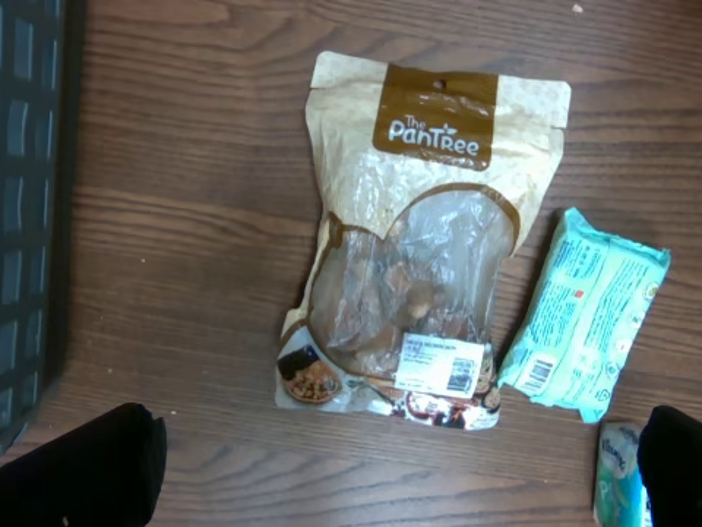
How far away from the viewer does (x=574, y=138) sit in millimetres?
301

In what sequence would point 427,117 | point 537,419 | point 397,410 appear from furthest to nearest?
point 537,419 > point 397,410 > point 427,117

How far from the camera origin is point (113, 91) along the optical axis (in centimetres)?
31.1

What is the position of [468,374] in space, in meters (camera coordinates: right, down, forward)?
(0.072, 0.067, 0.284)

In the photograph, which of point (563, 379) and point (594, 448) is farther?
point (594, 448)

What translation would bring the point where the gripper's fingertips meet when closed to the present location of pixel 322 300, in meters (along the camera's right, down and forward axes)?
(-0.023, -0.011, 0.196)

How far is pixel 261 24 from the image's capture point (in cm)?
30.2

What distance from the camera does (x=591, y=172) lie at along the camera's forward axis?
302mm

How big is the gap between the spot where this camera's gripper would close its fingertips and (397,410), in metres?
0.217

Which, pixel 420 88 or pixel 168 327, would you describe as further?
pixel 168 327

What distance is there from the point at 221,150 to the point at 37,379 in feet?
0.570

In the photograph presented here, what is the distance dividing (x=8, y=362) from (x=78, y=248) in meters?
0.093

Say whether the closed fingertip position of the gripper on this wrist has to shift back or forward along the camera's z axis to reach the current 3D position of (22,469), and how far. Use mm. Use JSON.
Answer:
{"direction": "back", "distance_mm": 24}

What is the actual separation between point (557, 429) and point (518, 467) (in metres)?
0.039

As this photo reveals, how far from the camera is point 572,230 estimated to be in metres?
0.282

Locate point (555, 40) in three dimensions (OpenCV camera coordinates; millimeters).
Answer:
(131, -144, 295)

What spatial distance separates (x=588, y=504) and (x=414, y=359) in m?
0.184

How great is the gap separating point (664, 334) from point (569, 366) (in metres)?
0.082

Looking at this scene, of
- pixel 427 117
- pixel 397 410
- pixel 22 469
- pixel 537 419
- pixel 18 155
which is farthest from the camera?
pixel 537 419

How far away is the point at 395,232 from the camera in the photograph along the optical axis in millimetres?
283

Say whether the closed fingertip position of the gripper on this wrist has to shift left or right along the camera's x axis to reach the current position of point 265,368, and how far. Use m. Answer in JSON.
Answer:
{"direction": "left", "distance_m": 0.064}

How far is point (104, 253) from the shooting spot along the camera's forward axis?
1.062ft

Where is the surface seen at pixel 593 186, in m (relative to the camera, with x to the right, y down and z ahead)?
(0.161, -0.051, 0.303)

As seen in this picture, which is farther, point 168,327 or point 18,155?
point 168,327

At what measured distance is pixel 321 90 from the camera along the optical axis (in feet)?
0.966

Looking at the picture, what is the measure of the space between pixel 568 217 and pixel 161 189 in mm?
260

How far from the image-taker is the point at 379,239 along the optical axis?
28.4cm
